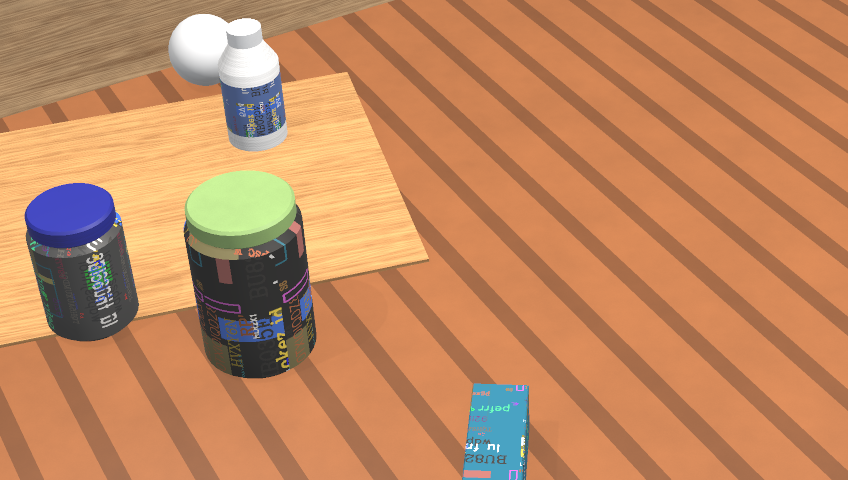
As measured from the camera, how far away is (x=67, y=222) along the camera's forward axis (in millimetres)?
1104

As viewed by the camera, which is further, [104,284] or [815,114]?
[815,114]

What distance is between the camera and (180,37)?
55.48 inches

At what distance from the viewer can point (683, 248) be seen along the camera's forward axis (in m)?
1.22

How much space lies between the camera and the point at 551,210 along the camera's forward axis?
4.160 feet

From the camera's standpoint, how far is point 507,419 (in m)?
1.01

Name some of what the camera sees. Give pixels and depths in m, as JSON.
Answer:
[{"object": "ball", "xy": [198, 48], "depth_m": 1.403}]

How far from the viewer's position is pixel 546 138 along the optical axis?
1.35 m

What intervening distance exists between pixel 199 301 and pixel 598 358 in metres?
0.29

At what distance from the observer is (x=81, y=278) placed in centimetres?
111.7

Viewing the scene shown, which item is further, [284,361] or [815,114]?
[815,114]

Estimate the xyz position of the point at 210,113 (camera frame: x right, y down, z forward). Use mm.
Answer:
(-196, -116, 1409)

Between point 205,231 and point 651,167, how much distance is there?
43.7cm

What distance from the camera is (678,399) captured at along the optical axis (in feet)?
3.55

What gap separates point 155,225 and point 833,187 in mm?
563

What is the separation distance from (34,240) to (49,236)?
1.9 centimetres

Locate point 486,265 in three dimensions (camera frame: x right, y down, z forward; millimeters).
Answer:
(49, 20, 1214)

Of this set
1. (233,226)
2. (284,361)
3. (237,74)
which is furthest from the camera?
(237,74)
